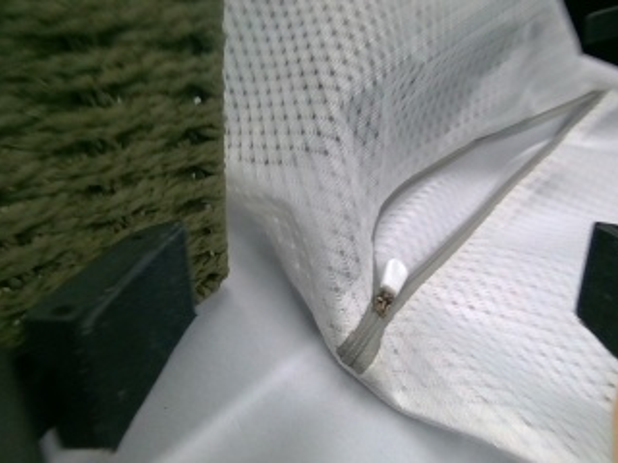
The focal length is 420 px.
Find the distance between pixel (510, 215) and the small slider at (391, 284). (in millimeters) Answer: 101
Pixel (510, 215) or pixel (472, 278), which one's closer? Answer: pixel (472, 278)
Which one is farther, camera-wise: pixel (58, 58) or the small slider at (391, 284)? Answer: small slider at (391, 284)
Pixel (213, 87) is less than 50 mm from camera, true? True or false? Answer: False.
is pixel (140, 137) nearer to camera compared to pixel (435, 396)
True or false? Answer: True.
